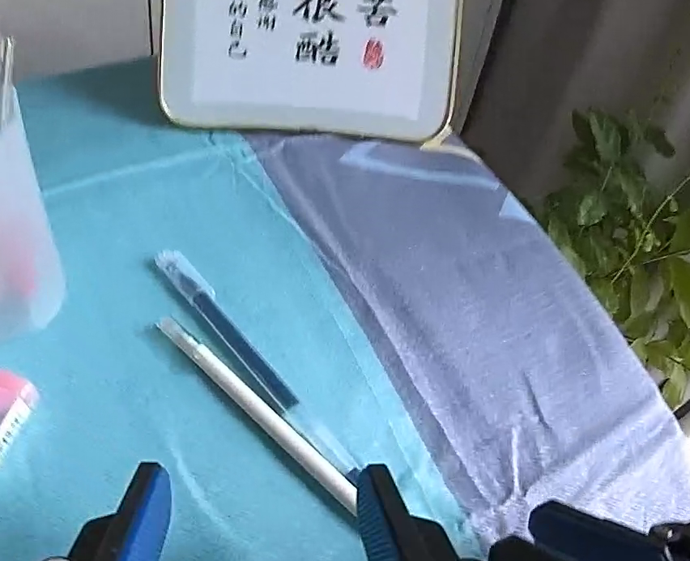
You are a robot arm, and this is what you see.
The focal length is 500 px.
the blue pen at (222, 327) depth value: 8 in
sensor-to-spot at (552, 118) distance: 29 in
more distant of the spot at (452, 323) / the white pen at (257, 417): the spot at (452, 323)
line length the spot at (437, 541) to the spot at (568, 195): 19 in
